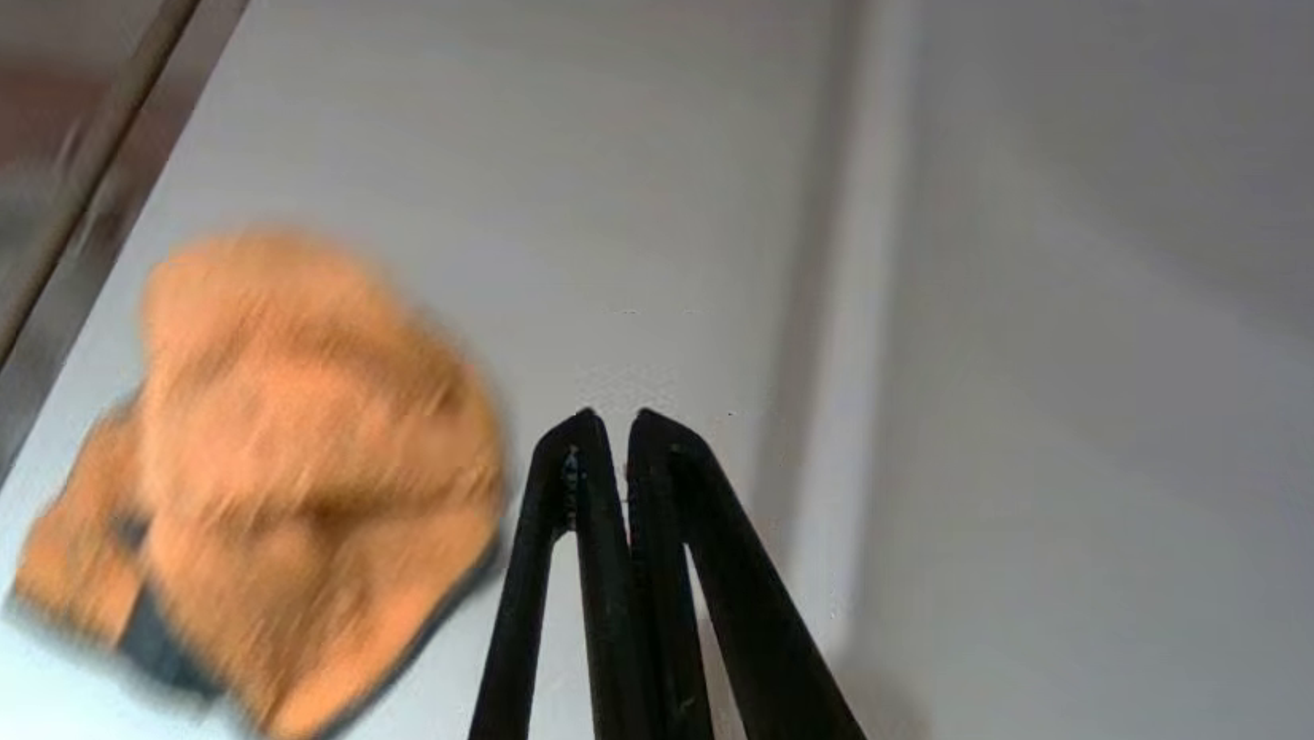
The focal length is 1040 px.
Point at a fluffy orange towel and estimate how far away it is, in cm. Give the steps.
Pixel: (280, 505)
Edges: (187, 653), (388, 290)
Span in pixels = √((388 - 187)² + (653 - 290)²) = 415 px
Real span ≈ 9.9 cm
Distance = focal length · real span / span in pixels = 1040 · 9.9 / 415 = 24.8 cm
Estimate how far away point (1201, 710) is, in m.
0.301
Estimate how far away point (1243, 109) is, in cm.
35.7
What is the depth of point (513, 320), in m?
0.342
